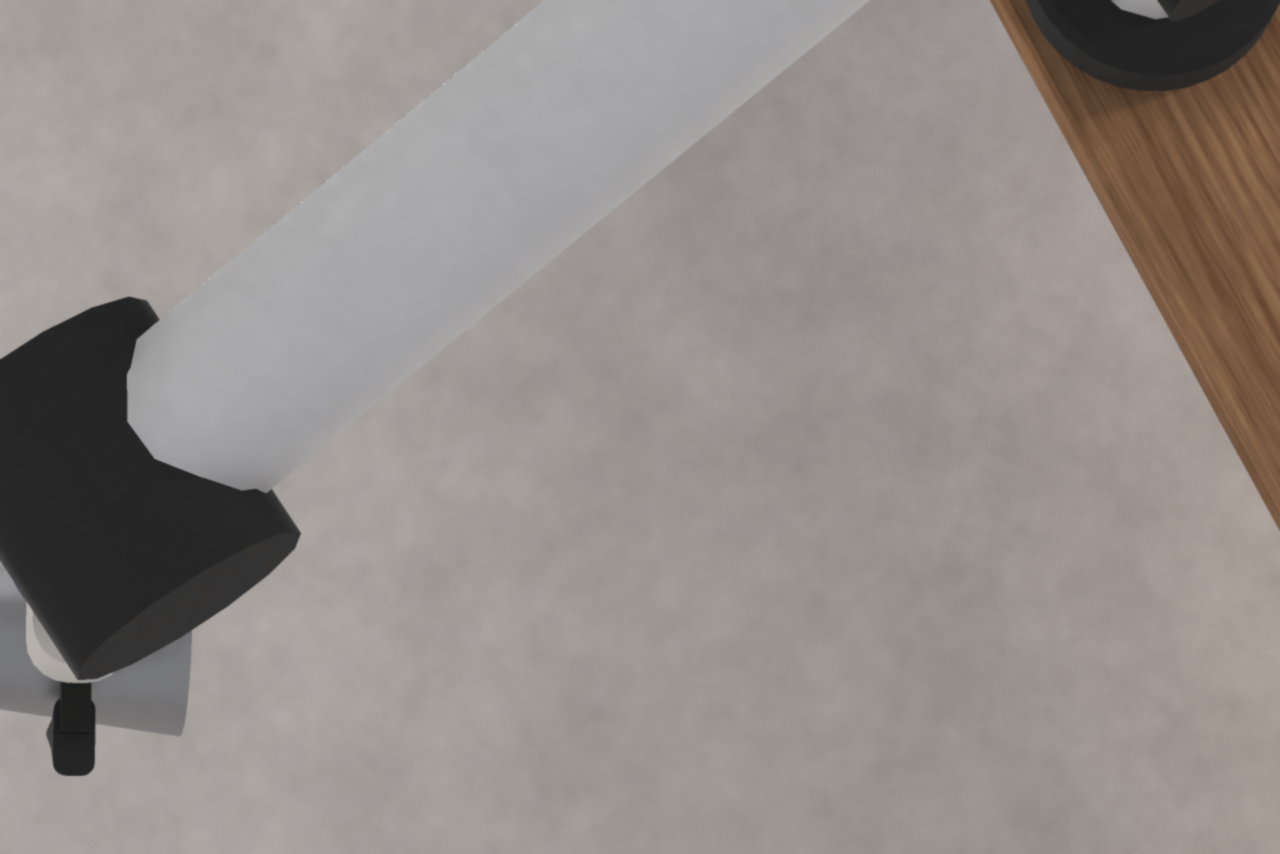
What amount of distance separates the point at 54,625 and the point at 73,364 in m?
0.08

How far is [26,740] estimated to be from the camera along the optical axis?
95.56 inches

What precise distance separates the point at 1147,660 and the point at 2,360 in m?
1.24

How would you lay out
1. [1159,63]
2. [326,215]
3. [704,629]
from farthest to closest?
[704,629] → [1159,63] → [326,215]

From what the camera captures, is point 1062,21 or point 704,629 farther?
point 704,629

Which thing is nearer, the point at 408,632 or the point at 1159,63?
the point at 1159,63

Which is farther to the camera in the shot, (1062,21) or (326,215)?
(1062,21)

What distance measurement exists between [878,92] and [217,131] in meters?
0.39

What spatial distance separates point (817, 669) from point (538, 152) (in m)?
1.18

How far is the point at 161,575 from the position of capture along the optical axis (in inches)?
50.73

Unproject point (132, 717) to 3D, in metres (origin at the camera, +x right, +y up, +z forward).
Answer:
(-0.193, -0.110, 1.582)

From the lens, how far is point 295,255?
1.29 meters

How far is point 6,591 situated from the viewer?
1.56 m

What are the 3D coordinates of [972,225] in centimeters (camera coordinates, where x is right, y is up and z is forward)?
(19.7, 11.9, 246.7)

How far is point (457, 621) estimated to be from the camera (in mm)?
2434

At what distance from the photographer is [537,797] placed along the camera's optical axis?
2.42 m

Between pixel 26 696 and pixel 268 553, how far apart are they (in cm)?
27.6

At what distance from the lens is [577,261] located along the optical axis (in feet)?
8.10

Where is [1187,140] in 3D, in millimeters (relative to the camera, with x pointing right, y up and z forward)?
(228, 120, 1740)

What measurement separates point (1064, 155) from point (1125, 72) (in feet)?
2.49

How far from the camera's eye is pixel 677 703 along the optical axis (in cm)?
242.4

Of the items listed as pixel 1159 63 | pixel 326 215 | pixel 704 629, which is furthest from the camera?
pixel 704 629

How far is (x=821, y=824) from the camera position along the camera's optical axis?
241.2 cm
